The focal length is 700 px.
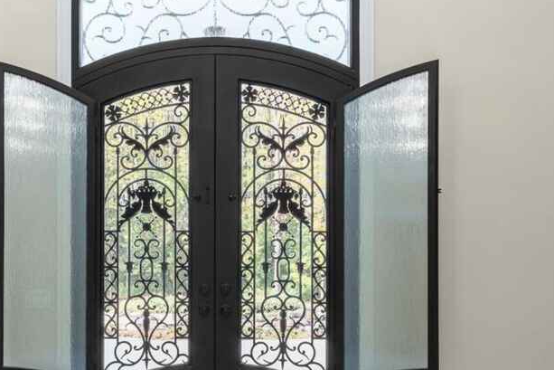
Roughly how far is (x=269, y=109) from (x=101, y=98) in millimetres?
1052

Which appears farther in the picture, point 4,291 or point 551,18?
point 551,18

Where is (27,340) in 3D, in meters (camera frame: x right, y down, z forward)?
(-1.46, 0.91, 3.93)

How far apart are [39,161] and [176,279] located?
109 centimetres

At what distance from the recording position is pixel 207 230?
4.32m

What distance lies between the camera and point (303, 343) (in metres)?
4.34

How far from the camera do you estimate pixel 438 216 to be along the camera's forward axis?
441 cm

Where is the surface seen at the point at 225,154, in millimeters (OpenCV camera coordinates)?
(-325, -187, 4389)

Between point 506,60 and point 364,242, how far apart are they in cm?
148

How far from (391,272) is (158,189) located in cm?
151

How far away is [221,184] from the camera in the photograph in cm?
436

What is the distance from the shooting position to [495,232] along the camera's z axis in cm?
448

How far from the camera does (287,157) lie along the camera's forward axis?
4.43m

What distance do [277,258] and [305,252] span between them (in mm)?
177

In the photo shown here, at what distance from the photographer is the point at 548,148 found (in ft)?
15.0

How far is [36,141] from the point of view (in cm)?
405

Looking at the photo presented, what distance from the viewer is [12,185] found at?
4004mm

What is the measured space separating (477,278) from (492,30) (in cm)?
155

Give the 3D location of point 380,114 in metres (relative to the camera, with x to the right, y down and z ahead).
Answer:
(0.60, -0.40, 4.25)
